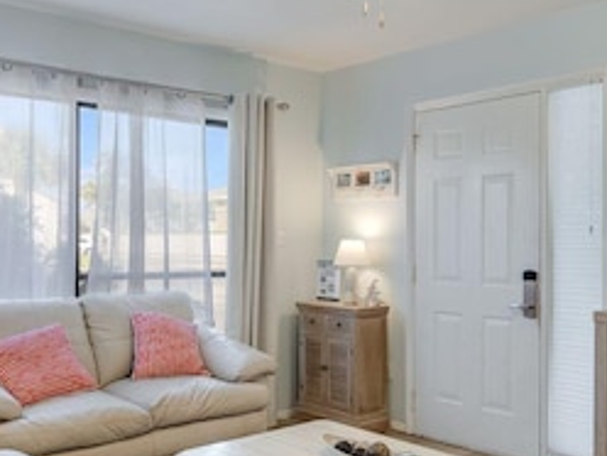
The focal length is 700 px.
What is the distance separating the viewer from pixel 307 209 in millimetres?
5094

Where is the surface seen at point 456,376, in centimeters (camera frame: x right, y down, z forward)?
(96, 92, 422)

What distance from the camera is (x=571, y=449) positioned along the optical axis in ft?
12.0

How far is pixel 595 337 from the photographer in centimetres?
313

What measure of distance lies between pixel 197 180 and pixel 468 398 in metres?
2.19

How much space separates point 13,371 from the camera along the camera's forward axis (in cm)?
336

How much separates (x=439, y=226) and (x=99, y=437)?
2.36m

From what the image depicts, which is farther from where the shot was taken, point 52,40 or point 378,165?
point 378,165

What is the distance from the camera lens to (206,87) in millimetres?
4629

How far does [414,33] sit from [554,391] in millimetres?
2236

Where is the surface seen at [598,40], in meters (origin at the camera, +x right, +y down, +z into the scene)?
(1.55, -0.97, 3.60)

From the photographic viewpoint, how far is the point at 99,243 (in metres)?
4.20

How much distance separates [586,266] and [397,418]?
167cm

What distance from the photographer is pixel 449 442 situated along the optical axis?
424 centimetres

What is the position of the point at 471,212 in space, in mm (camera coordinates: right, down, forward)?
(1027, -89, 4176)

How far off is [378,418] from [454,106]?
2051mm

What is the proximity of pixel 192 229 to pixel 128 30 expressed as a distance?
4.10 feet

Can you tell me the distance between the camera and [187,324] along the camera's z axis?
408 centimetres

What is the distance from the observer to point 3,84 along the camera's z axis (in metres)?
3.84

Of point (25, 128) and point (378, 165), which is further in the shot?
point (378, 165)
